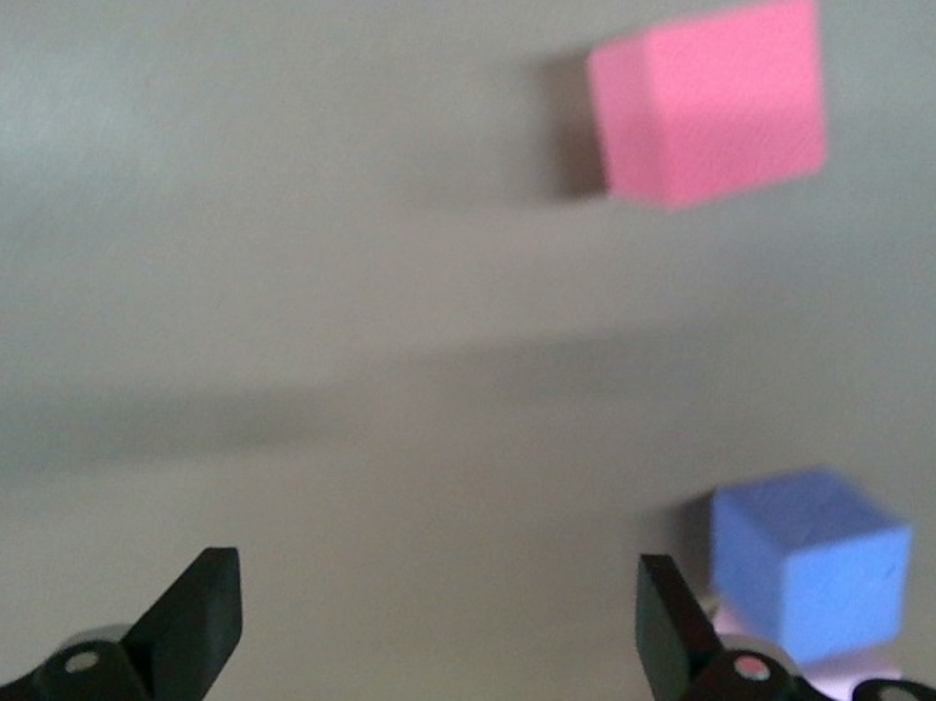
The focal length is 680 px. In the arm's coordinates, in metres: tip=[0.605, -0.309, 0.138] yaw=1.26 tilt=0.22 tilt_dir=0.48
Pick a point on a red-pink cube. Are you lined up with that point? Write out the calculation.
Red-pink cube: at (710, 100)
Going straight down, the gripper lands at: (407, 397)
Offset right in the image: about 0.103 m
Offset up in the image: about 0.119 m
Image right, in the arm's axes = (cos(yaw), sin(yaw)) = (cos(1.26), sin(1.26)) = (0.306, 0.952)
Image up, in the arm's axes = (-sin(yaw), cos(yaw)) = (-0.952, 0.306)
Move = offset right * image right + offset up * image up = 0.103 * (0.306, 0.952) + 0.119 * (-0.952, 0.306) = (-0.082, 0.134) m
Target = tip + move = (0.605, -0.309) + (-0.082, 0.134) = (0.523, -0.175) m
Distance to move = sqrt((-0.082)^2 + 0.134^2) = 0.157 m
Lined up (within 0.02 m)? 0.157 >= 0.02, so no
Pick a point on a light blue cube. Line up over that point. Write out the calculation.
Light blue cube: at (811, 560)
Going straight down, the gripper lands at: (407, 397)
Offset right in the image: about 0.164 m
Offset up in the image: about -0.066 m
Image right, in the arm's axes = (cos(yaw), sin(yaw)) = (cos(1.26), sin(1.26)) = (0.306, 0.952)
Image up, in the arm's axes = (-sin(yaw), cos(yaw)) = (-0.952, 0.306)
Move = offset right * image right + offset up * image up = 0.164 * (0.306, 0.952) + (-0.066) * (-0.952, 0.306) = (0.113, 0.136) m
Target = tip + move = (0.605, -0.309) + (0.113, 0.136) = (0.718, -0.173) m
Distance to move = sqrt(0.113^2 + 0.136^2) = 0.177 m
Lined up to begin with (within 0.02 m)? 0.177 >= 0.02, so no
